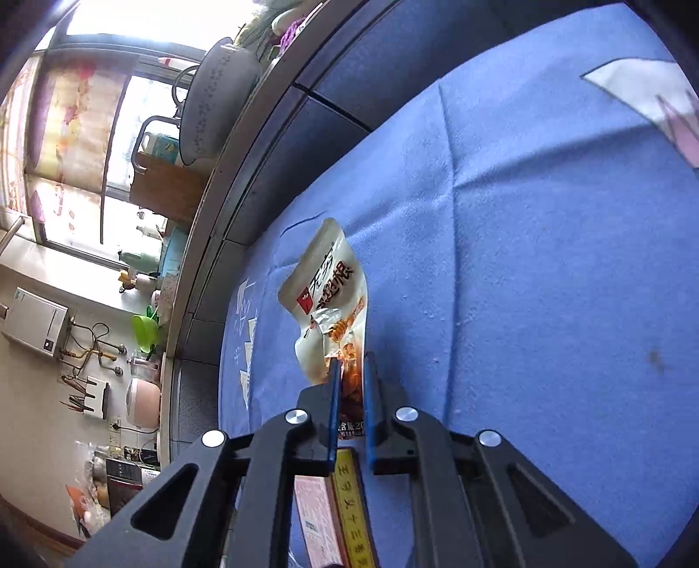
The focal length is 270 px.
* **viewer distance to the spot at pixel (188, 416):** 0.889 m
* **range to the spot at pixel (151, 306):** 1.181 m
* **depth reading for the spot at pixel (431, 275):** 0.137 m
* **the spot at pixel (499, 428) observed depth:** 0.089 m
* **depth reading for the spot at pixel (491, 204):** 0.113 m
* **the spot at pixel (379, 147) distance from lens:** 0.209 m
